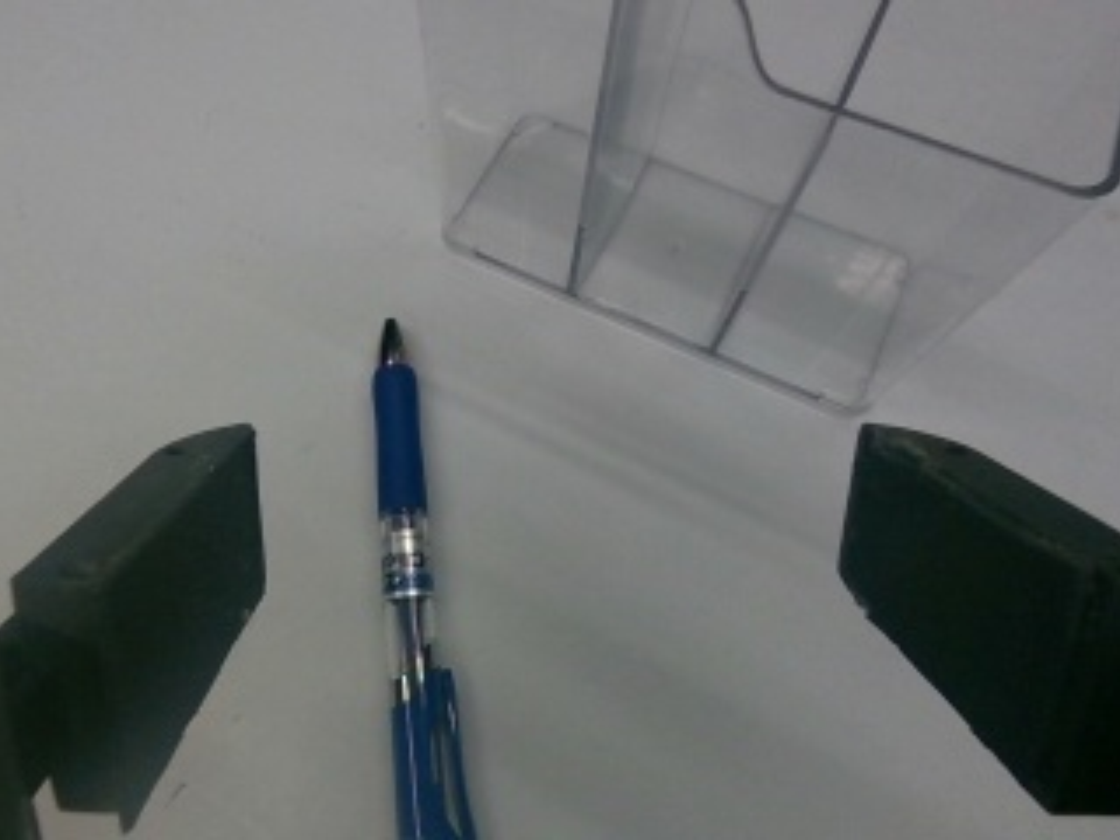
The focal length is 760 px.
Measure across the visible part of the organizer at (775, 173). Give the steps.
True span ≈ 13.8 cm
Edges: (446, 204), (1090, 204)
Apparent span = 1090 - 446 = 644 px
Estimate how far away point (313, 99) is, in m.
0.248
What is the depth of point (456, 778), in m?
0.160
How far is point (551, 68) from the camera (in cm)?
14.8
